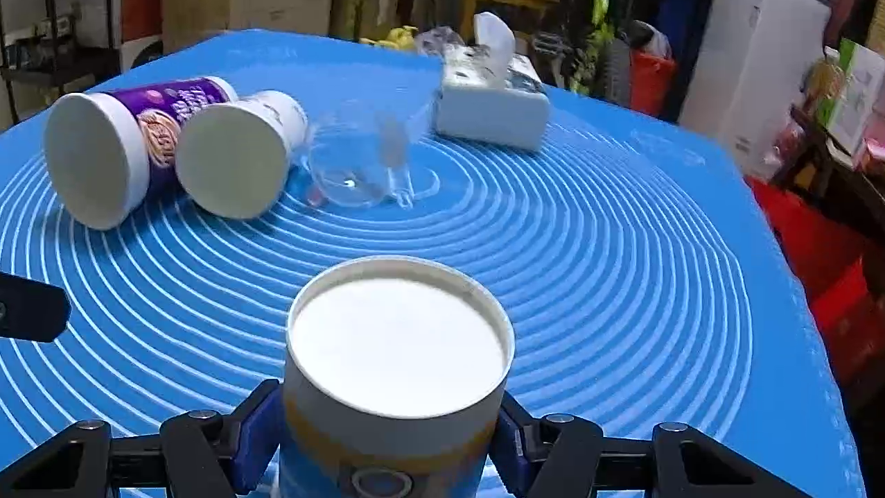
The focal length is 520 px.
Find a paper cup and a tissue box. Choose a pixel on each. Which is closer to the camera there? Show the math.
Paper cup: pixel (398, 350), depth ≈ 10.2 cm
Tissue box: pixel (472, 109), depth ≈ 38.9 cm
Depths: 10.2 < 38.9
Closer to the camera: paper cup
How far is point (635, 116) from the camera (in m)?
0.542
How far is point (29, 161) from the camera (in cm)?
32.9
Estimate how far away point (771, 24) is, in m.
0.942
